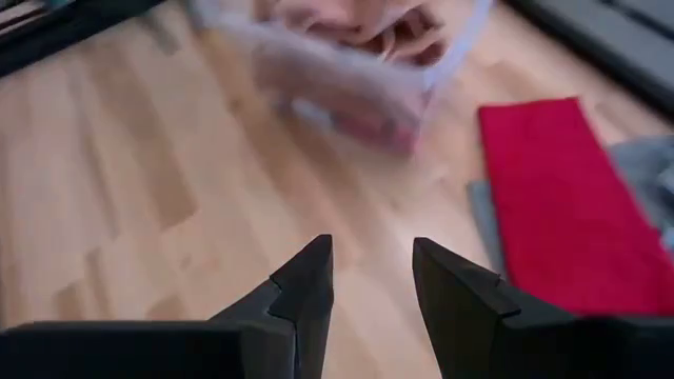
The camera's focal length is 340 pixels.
Question: whats the distance to the red towel @ 557,200 from the gripper fingers
Tell me briefly.
Answer: That's about 302 millimetres.

